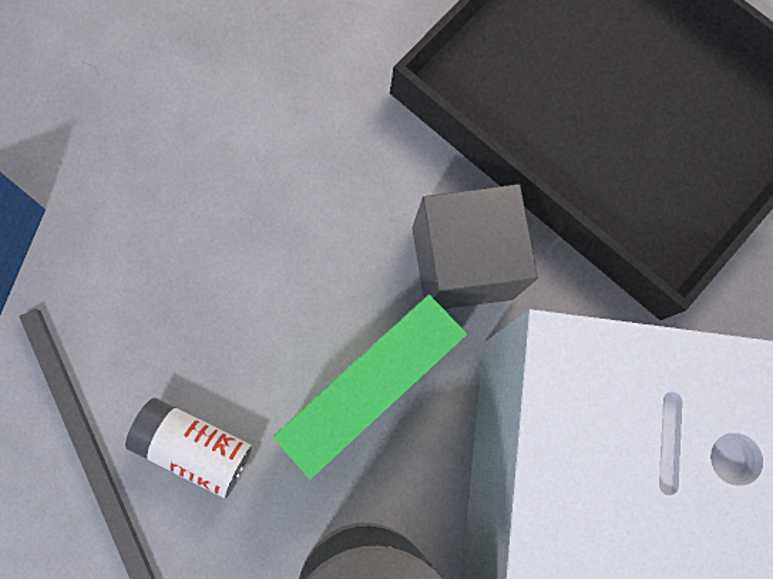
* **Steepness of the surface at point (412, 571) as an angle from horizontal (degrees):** 56
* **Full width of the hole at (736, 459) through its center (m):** 0.019
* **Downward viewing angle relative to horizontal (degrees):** 76
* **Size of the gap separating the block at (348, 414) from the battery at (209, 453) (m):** 0.013
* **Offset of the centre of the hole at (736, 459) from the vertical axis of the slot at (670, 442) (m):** 0.023
